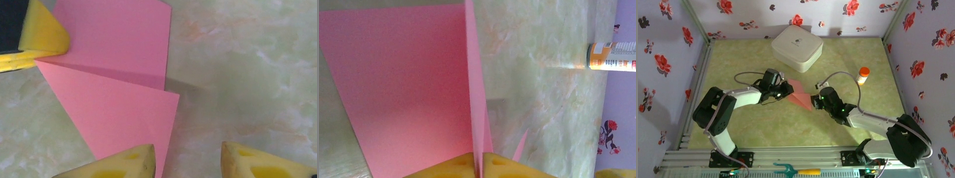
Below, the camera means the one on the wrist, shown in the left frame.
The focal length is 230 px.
How far should the fingers shift up or down, in the wrist frame, to be in line with the paper located at (118, 29)?
Move 0.019 m up.
Left or right of the claw is the paper located at (118, 29)?
For the paper located at (118, 29), it's left.
How far past the fingertips, in the pointing direction, is the paper located at (118, 29)?
Approx. 0.118 m.
